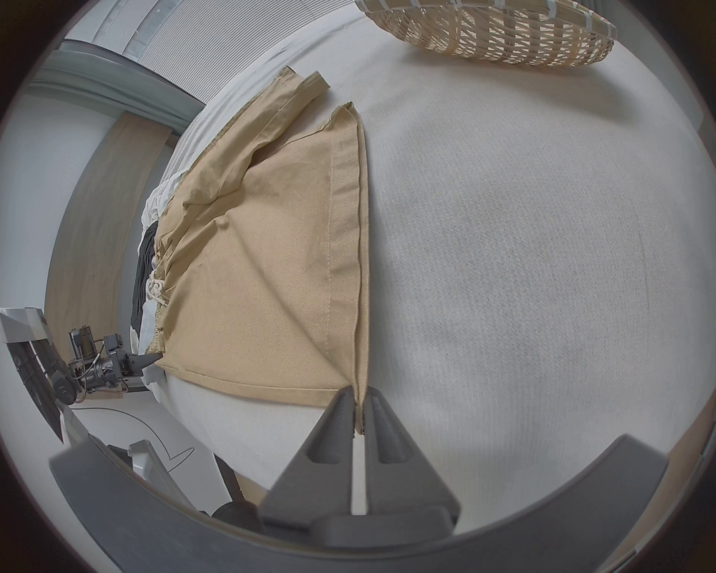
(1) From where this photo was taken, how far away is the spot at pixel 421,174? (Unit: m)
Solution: Roughly 0.106 metres.
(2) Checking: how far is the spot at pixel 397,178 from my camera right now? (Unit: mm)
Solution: Roughly 113 millimetres.
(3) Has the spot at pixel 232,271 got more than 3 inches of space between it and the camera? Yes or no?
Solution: Yes.
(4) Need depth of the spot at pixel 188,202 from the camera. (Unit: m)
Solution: Roughly 0.187 metres.
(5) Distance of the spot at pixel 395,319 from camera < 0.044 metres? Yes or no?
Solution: No.
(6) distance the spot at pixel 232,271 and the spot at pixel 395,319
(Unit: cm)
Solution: Roughly 16.4 centimetres.
